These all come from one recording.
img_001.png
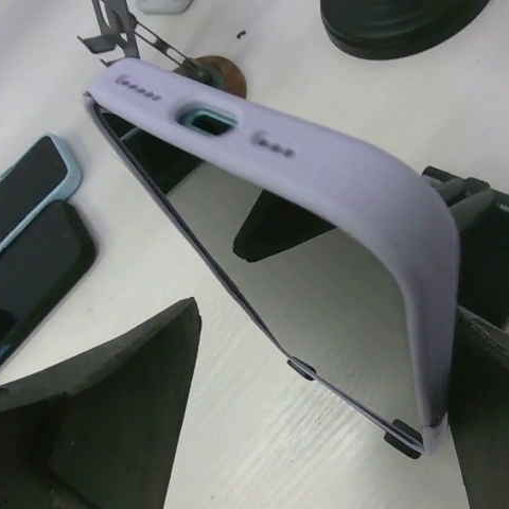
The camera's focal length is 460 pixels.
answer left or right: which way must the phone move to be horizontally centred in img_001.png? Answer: right
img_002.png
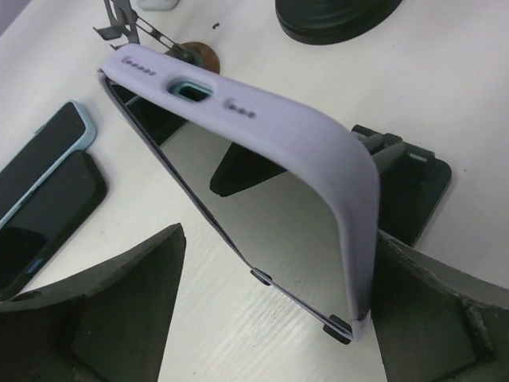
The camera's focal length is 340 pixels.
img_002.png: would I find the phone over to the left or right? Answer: left
